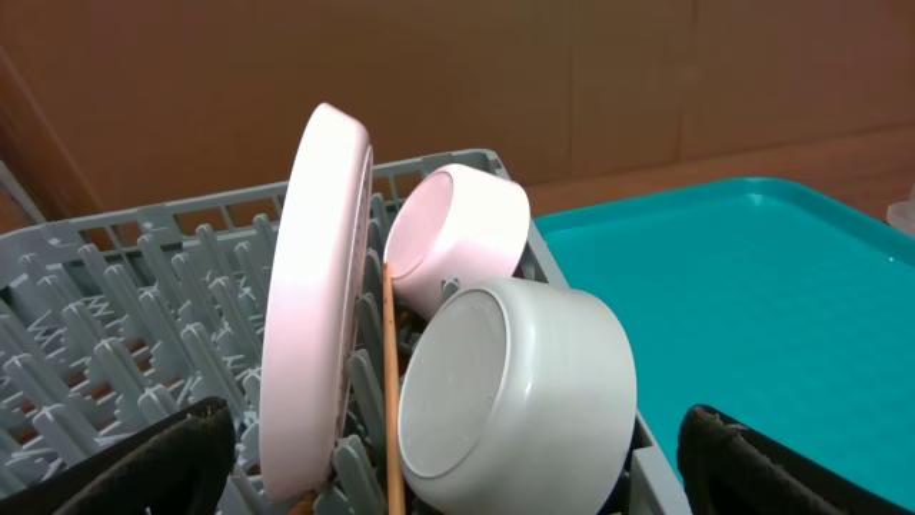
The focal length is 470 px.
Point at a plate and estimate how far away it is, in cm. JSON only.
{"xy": [322, 286], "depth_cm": 15.3}
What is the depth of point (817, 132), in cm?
61.1
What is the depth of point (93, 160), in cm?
57.9
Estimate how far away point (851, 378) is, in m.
0.282
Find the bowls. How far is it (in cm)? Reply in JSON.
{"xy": [456, 228], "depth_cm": 27.7}
